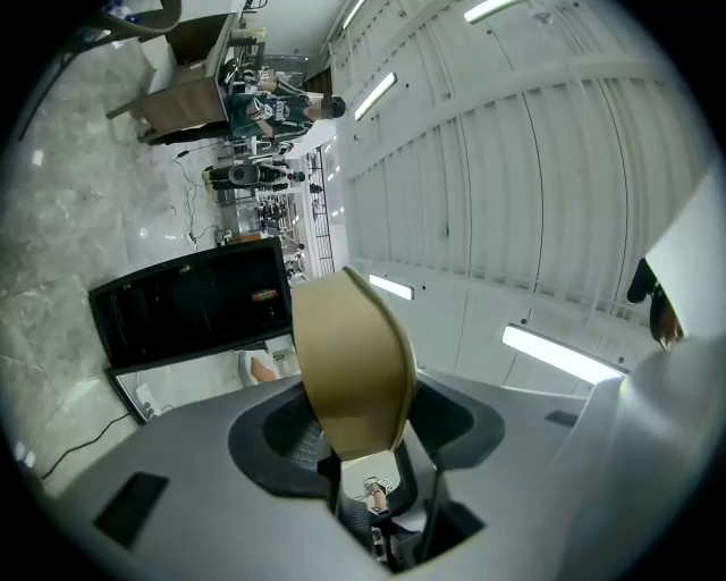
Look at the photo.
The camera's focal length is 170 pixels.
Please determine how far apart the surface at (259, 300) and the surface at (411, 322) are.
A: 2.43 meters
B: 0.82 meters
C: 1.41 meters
A

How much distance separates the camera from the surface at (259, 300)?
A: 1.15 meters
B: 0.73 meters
B

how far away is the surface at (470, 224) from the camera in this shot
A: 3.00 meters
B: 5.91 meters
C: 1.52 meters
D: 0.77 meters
C

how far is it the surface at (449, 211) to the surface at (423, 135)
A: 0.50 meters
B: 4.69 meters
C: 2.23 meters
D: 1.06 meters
D

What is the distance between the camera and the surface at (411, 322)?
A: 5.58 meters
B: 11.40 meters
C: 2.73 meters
C

